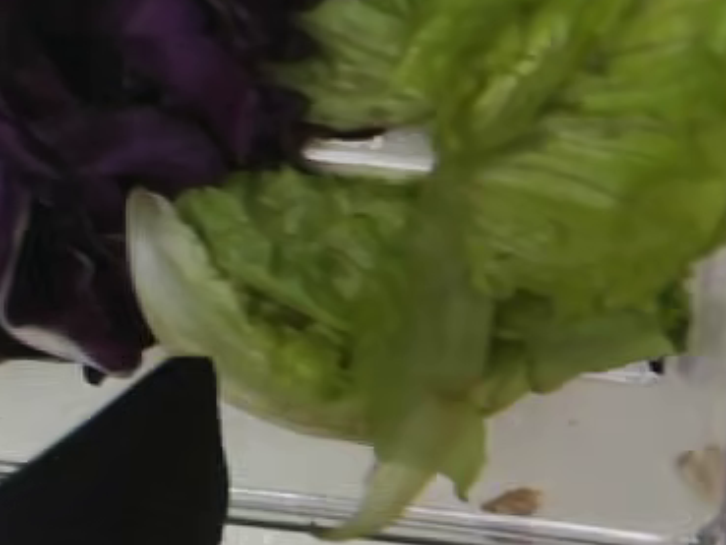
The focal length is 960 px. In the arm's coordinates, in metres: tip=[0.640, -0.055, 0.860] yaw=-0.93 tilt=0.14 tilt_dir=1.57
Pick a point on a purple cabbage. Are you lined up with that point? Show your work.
Purple cabbage: at (50, 22)
Spot straight below the gripper: (534, 278)
Gap right in the picture ≈ -0.083 m
Gap up in the picture ≈ 0.041 m
Picture right, in the arm's axes = (cos(yaw), sin(yaw)) = (cos(-0.93), sin(-0.93)) = (0.598, -0.802)
Picture up, in the arm's axes = (-sin(yaw), cos(yaw)) = (0.802, 0.598)
Move = gap right * picture right + gap up * picture up = -0.083 * (0.598, -0.802) + 0.041 * (0.802, 0.598) = (-0.017, 0.091) m
Goal = tip + move = (0.640, -0.055) + (-0.017, 0.091) = (0.623, 0.036) m
Length of the move = sqrt((-0.017)^2 + 0.091^2) = 0.093 m
Lined up (within 0.02 m)? 0.093 >= 0.02, so no
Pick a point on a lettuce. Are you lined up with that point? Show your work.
Lettuce: at (520, 103)
Spot straight below the gripper: (534, 278)
Gap right in the picture ≈ -0.004 m
Gap up in the picture ≈ 0.028 m
Picture right, in the arm's axes = (cos(yaw), sin(yaw)) = (cos(-0.93), sin(-0.93)) = (0.598, -0.802)
Picture up, in the arm's axes = (-sin(yaw), cos(yaw)) = (0.802, 0.598)
Move = gap right * picture right + gap up * picture up = -0.004 * (0.598, -0.802) + 0.028 * (0.802, 0.598) = (0.020, 0.020) m
Goal = tip + move = (0.640, -0.055) + (0.020, 0.020) = (0.660, -0.035) m
Length of the move = sqrt(0.020^2 + 0.020^2) = 0.028 m
Lined up (within 0.02 m)? 0.028 >= 0.02, so no
